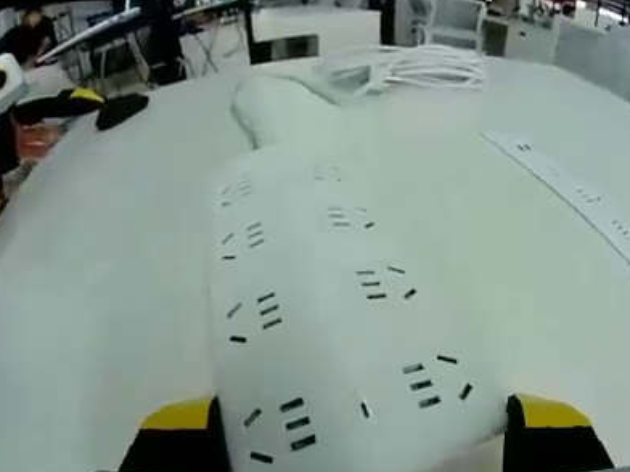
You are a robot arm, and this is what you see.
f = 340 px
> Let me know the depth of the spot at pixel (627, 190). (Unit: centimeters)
about 21.4 cm
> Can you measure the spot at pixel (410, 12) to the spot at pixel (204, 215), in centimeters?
about 448.8 cm
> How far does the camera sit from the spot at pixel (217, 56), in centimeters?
about 172.3 cm
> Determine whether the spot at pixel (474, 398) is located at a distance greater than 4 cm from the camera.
yes
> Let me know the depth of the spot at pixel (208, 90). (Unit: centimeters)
about 48.6 cm
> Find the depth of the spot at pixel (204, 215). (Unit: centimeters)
about 22.3 cm
